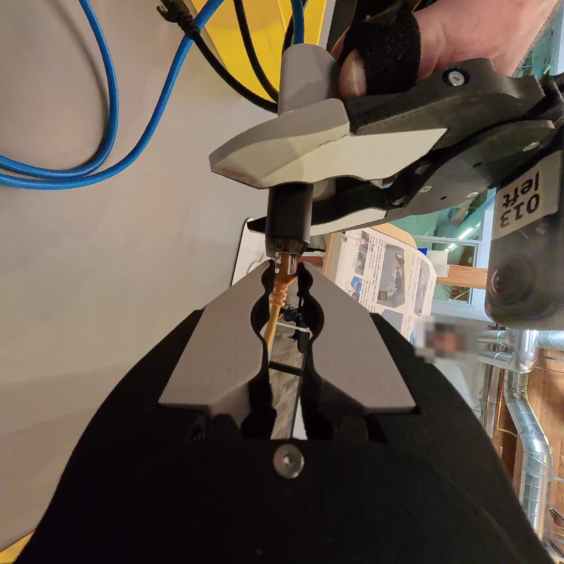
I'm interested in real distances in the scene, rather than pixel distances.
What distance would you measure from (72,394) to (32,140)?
19.5 centimetres

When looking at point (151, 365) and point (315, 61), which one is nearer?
point (151, 365)

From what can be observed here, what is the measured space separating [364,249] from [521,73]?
5.859 metres

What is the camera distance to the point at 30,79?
6.62 inches

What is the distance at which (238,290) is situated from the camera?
0.106 metres

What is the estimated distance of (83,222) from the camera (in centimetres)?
20.9

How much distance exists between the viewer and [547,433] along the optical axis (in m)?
2.999

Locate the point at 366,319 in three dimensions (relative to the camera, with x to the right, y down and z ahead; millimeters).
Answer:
(31, 14, 90)

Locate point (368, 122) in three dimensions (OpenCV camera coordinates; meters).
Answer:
(0.030, -0.055, 0.087)

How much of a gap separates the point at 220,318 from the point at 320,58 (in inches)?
4.41

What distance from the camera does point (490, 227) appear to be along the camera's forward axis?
3633 mm

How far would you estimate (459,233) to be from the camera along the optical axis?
446.6cm

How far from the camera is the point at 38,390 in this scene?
19.4 cm

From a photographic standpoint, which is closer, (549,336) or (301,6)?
(301,6)

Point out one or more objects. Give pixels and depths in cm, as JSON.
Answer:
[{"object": "switch", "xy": [289, 215], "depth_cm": 11.3}]

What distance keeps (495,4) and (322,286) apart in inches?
4.69

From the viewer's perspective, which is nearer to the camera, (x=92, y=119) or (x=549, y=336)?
(x=92, y=119)

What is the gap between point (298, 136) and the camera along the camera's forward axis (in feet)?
0.298
